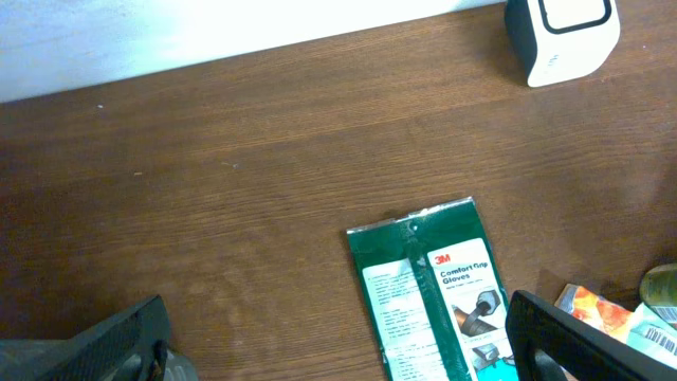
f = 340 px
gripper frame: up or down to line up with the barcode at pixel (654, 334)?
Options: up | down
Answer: down
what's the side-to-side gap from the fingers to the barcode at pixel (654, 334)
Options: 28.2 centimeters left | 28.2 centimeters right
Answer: 28.2 centimeters right
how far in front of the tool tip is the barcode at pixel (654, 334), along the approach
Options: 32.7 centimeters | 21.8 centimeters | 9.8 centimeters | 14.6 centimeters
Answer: 14.6 centimeters
